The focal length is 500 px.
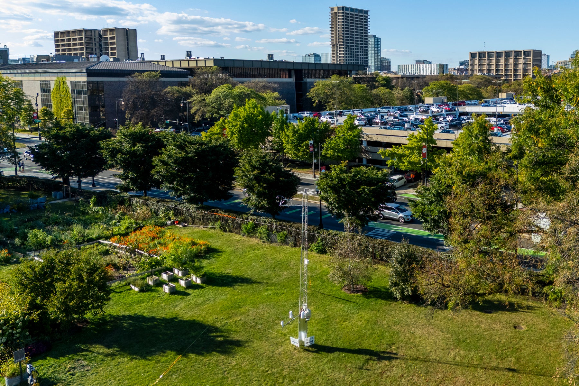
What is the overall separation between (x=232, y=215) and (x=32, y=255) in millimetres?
13589

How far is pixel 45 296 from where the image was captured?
22.7m

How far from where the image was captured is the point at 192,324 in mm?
23812

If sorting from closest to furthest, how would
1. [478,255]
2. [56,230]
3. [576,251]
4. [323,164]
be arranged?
1. [576,251]
2. [478,255]
3. [56,230]
4. [323,164]

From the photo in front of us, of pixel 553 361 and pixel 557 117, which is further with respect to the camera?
pixel 557 117

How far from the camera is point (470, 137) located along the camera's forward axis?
109 feet

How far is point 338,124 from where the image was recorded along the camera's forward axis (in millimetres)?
67438

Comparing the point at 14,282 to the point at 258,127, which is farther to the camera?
the point at 258,127

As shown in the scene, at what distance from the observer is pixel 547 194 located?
85.5 feet

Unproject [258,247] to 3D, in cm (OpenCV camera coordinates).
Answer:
(-211, 373, 3391)

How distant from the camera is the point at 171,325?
77.9 feet

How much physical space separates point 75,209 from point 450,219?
107ft

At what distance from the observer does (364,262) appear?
27562mm

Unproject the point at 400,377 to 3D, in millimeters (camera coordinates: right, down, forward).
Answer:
(4302, 7128, 19281)

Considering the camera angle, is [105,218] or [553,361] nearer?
[553,361]

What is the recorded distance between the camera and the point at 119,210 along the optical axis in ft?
135

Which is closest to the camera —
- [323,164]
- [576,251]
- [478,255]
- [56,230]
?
[576,251]

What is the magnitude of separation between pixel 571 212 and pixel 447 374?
26.1 ft

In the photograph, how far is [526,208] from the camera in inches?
953

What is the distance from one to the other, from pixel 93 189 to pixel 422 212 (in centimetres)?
3693

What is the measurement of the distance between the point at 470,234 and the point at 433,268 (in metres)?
2.43

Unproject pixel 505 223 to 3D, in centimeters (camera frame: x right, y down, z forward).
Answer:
(1037, 144, 2388)

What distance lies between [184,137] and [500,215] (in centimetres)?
2648
